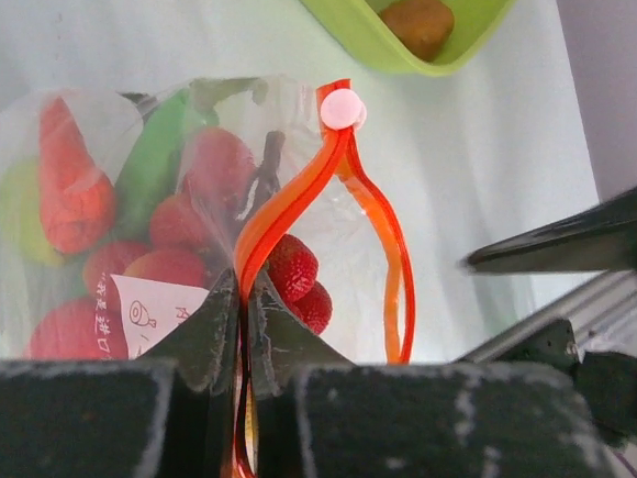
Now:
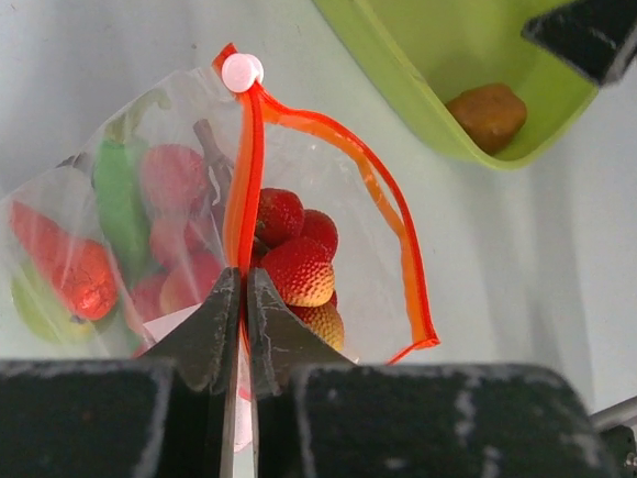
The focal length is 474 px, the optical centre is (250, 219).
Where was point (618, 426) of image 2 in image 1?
[559, 320]
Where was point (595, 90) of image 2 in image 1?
out of view
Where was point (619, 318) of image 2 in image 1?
[553, 220]
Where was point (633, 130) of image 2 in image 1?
[553, 39]
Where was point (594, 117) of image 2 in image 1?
[518, 27]
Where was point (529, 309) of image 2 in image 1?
[472, 219]
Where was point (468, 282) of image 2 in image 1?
[413, 198]
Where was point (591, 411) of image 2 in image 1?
[534, 310]
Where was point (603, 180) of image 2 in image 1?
[530, 89]
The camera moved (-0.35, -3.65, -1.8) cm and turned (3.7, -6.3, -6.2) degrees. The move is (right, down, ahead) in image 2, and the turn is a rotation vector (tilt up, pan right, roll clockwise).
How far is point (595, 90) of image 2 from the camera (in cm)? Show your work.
In image 1: out of view, so can't triangulate
Depth: about 46.7 cm
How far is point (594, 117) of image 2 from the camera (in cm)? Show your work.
In image 1: (518, 27)
Lens distortion: small
Corrected for the turn = (518, 27) rotated by (-3.7, 6.3, 6.2) degrees = (603, 83)
Parallax in y = 83 - 117 = -34 px
Pixels from centre = 83 - 219 = -136 px
Depth = (focal length * move down - pixels from centre * move ahead) / parallax = (474 * (-3.65) - (-136) * (-1.8)) / (-34) = (-1730.1 - 244.8) / (-34) = -1974.9 / (-34) = 58.1 cm
